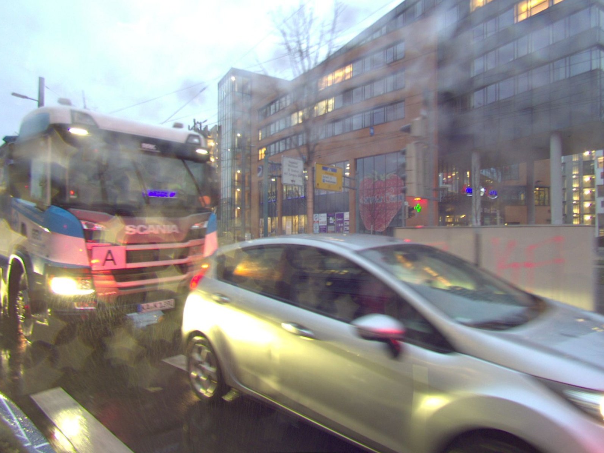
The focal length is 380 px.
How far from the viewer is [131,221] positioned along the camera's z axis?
16.3 ft

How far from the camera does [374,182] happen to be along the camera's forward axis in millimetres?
42589

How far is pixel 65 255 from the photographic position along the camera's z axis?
14.6 ft

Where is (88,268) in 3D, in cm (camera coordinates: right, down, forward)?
(-260, 50, 464)

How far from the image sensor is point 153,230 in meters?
5.17

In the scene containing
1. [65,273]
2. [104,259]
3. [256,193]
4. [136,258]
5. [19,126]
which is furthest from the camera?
[256,193]

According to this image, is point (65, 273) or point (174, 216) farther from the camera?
point (174, 216)

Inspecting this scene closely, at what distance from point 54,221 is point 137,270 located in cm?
109

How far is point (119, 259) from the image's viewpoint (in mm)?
4852

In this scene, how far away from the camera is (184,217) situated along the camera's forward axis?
18.4 ft

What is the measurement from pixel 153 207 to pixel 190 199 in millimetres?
683

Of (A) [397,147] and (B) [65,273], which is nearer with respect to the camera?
(B) [65,273]

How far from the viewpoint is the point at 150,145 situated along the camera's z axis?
5.26m

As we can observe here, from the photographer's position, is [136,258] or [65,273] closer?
[65,273]

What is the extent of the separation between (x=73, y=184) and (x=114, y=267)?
69.6 inches

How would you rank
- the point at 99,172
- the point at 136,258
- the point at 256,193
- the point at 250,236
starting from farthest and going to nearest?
the point at 256,193 → the point at 99,172 → the point at 136,258 → the point at 250,236

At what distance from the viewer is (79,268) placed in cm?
459

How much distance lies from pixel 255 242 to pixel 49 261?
9.55 feet

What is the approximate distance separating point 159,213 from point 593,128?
36.1 metres

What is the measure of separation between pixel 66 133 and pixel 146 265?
1.84 meters

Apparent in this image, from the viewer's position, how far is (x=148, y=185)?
20.6 feet

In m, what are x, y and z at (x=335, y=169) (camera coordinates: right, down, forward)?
(2.92, -4.86, 33.09)

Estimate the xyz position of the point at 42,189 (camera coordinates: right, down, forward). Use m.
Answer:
(-3.18, -0.44, 4.69)
